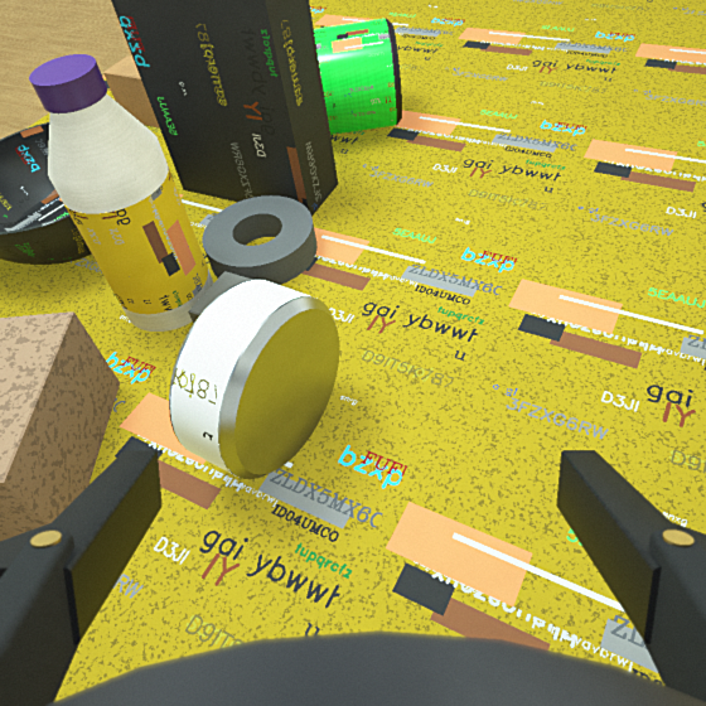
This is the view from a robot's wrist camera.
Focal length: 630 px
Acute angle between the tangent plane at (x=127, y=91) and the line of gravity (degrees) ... 0 deg
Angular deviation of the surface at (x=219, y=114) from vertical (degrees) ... 0 deg
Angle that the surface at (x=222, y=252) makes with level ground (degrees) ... 0 deg
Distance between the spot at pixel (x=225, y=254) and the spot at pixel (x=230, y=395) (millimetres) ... 165 millimeters
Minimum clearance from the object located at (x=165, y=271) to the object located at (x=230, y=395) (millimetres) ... 75 millimeters
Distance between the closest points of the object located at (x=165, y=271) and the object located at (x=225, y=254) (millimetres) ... 3 millimeters
